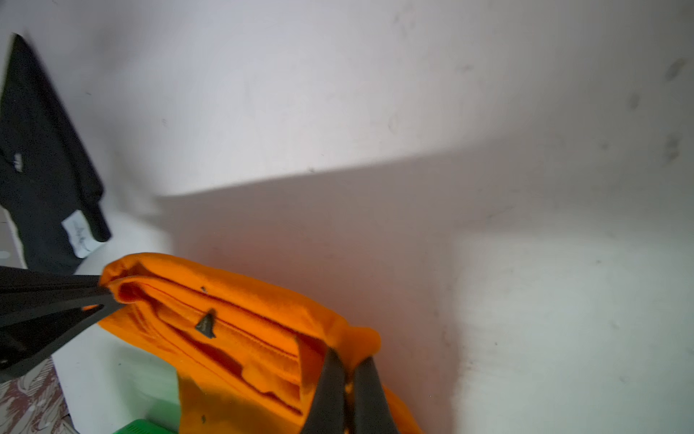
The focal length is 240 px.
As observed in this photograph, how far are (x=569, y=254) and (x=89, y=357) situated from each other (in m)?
0.632

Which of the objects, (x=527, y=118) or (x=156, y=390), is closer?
(x=527, y=118)

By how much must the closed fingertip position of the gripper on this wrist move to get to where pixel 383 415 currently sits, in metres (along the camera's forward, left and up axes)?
(-0.034, -0.009, 0.003)

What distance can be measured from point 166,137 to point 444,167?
216 millimetres

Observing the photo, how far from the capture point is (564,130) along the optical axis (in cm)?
9.6

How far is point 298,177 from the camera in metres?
0.152

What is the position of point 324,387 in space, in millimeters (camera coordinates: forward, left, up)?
(71, 6, -47)

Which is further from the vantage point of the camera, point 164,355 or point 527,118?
point 164,355

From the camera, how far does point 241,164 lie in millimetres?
170

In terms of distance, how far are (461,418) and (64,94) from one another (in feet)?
1.523

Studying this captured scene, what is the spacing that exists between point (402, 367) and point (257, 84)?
0.612 feet

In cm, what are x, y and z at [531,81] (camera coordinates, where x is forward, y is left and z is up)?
(9.8, -7.5, 5.0)

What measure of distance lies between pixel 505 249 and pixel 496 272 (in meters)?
0.011

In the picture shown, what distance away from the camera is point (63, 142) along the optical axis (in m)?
0.270

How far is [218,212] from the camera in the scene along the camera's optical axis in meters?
0.189

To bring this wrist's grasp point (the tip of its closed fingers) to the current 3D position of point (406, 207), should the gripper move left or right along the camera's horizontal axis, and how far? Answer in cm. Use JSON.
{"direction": "right", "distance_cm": 3.1}

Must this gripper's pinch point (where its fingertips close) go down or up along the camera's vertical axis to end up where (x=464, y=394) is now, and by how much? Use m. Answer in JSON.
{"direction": "down", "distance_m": 0.043}

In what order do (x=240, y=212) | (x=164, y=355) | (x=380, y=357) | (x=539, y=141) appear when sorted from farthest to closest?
(x=164, y=355), (x=240, y=212), (x=380, y=357), (x=539, y=141)

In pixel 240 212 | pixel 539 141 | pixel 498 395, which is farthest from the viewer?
pixel 240 212

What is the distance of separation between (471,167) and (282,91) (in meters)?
0.112

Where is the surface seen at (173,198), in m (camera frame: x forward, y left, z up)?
(0.213, 0.151, 0.014)

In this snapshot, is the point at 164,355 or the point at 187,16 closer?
the point at 187,16

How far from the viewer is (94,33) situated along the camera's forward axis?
8.71 inches

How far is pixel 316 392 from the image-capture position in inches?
2.72

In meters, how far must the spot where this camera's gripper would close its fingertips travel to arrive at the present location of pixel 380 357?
0.072

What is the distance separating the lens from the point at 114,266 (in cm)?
17.5

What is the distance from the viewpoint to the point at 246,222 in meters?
0.178
